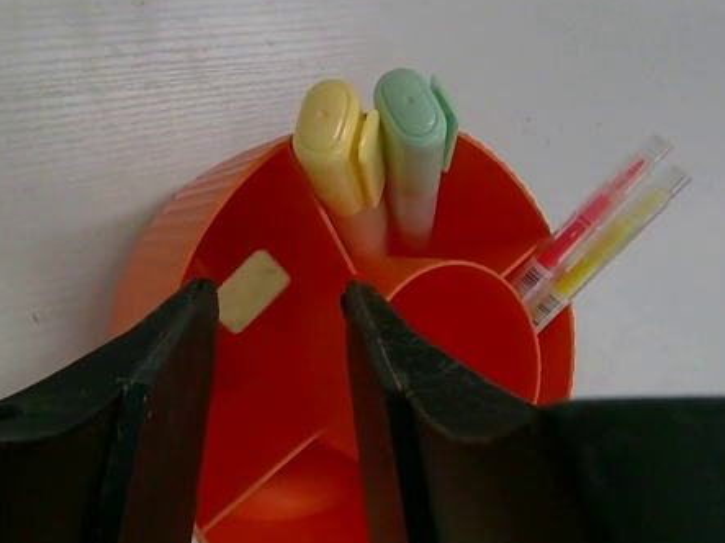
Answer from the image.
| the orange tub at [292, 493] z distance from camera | 22.2 cm. |
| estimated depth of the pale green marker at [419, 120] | 15.6 cm. |
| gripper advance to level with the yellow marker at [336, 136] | 3.0 cm. |
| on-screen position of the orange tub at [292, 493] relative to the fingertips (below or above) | Below. |
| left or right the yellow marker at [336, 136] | Right. |
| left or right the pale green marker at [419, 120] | Right. |
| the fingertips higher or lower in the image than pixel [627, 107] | Lower. |
